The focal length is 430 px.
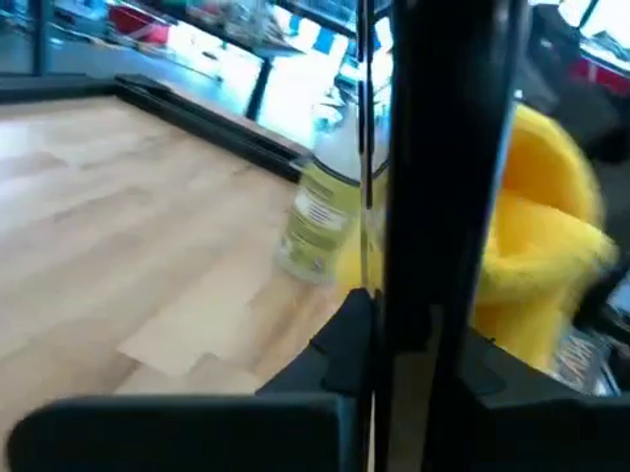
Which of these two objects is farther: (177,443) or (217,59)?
(217,59)

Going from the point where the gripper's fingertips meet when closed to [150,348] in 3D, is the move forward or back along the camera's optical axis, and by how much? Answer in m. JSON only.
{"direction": "forward", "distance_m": 0.177}

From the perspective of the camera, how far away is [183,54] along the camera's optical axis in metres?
4.30

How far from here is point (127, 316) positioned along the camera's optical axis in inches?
11.90

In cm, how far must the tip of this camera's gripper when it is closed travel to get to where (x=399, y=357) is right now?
4.2

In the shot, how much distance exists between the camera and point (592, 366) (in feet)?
1.40

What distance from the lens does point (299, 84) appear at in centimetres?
366.5

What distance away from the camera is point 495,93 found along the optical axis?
0.05 metres

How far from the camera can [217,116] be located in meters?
0.69

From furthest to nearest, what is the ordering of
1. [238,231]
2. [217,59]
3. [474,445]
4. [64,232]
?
[217,59] > [238,231] > [64,232] > [474,445]

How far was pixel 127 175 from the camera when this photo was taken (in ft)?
1.54

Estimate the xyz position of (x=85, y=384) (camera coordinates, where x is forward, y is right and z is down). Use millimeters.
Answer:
(249, -128, 84)

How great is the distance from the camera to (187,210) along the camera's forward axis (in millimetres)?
450

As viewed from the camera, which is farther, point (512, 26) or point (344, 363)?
point (344, 363)

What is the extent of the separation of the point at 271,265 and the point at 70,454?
1.241ft

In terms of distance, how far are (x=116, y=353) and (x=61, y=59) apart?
355.2 cm

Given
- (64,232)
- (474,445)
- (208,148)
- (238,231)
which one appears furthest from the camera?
(208,148)

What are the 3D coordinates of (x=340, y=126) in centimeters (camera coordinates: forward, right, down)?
(37.0, 2.3, -9.5)

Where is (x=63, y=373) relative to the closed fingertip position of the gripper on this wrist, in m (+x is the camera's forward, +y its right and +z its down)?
(0.143, -0.161, 0.058)

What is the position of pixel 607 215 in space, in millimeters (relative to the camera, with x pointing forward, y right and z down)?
(173, 127, -9)

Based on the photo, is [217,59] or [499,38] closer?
[499,38]

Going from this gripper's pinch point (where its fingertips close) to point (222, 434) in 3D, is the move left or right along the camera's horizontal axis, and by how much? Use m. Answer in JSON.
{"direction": "left", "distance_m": 0.028}

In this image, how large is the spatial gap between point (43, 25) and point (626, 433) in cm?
351.4

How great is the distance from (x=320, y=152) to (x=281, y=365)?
18.0 cm

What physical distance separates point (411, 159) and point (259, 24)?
2290 mm

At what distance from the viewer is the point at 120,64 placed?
3.52 meters

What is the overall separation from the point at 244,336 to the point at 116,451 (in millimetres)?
292
